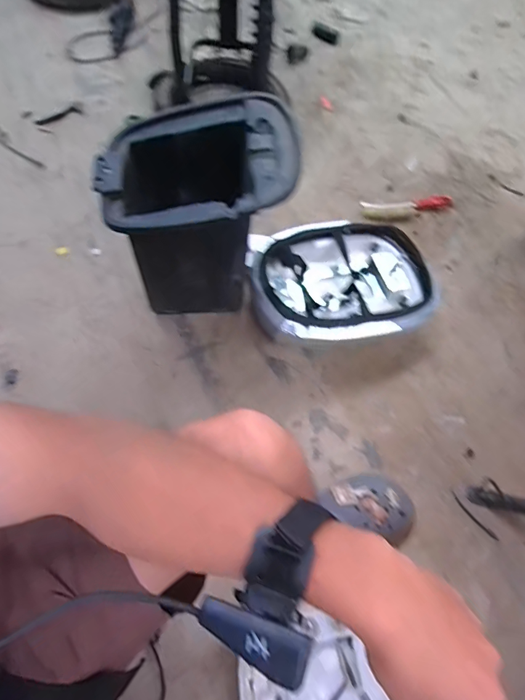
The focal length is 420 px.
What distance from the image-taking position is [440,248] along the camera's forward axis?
3.262 ft

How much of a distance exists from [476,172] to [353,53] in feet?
1.863

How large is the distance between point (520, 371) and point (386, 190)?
0.540 metres

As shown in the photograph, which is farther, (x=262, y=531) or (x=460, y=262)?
(x=460, y=262)

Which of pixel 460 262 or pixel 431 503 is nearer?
pixel 431 503

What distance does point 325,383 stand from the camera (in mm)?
838

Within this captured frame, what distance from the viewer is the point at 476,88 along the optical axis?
4.096 feet

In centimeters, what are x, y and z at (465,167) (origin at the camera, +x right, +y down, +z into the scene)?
(54.1, -48.5, 112.1)

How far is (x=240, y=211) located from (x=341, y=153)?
2.219ft

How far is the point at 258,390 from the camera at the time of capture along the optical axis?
2.673 ft

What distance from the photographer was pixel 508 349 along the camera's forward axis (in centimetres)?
88.2

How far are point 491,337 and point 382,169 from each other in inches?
20.20

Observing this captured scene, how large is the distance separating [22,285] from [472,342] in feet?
3.076

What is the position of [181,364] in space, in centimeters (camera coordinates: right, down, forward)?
(-15.9, 2.8, 82.4)

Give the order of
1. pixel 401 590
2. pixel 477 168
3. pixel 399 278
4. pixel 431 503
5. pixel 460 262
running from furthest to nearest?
1. pixel 477 168
2. pixel 460 262
3. pixel 399 278
4. pixel 431 503
5. pixel 401 590

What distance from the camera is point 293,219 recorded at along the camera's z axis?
3.269ft

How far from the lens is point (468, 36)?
4.520ft

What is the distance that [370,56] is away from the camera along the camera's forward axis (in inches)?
51.56

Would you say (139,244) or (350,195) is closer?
(139,244)

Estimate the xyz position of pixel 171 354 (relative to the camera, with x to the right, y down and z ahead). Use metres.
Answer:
(-0.178, 0.008, 0.825)

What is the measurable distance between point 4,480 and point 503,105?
151.6 cm

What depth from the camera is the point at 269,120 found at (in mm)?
643

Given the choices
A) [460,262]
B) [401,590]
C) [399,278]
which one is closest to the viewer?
[401,590]
